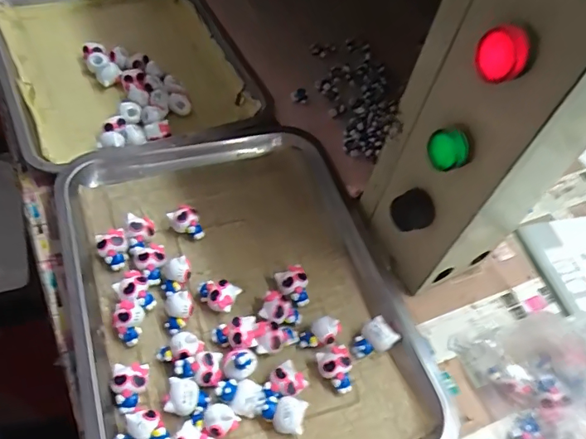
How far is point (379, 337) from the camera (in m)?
0.366
